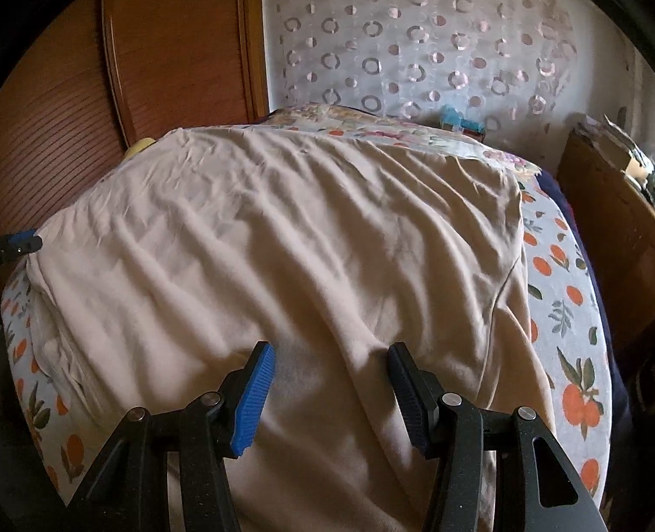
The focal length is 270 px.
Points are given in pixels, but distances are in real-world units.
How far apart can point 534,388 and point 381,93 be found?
2.028 meters

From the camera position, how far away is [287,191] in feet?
0.669

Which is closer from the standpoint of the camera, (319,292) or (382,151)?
(319,292)

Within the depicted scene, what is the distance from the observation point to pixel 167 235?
182 millimetres

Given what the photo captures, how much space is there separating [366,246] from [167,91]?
998 mm

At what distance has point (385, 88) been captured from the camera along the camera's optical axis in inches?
61.88

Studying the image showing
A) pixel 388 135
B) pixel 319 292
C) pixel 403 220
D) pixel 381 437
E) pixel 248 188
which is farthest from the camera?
pixel 388 135

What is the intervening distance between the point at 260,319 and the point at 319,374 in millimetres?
42

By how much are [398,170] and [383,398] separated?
180 millimetres

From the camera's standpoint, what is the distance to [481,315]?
4.37 inches

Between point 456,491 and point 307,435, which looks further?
point 307,435

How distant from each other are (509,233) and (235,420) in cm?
18.4

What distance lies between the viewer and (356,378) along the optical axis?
0.333ft

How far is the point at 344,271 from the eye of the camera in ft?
0.484

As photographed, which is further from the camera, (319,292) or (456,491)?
(319,292)

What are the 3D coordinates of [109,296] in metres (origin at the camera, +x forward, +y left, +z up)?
(0.136, 0.148, -0.019)

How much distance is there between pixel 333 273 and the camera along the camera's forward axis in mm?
145

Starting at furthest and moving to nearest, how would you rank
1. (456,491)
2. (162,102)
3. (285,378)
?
1. (162,102)
2. (285,378)
3. (456,491)

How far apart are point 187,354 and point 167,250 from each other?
3.56 inches

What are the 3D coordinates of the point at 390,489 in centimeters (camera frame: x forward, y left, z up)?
(7.4, -2.4, -8.6)

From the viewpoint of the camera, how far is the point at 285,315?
131 millimetres

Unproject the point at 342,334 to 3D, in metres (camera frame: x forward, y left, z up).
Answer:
(0.114, -0.006, -0.030)

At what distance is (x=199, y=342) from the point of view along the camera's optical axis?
121 mm
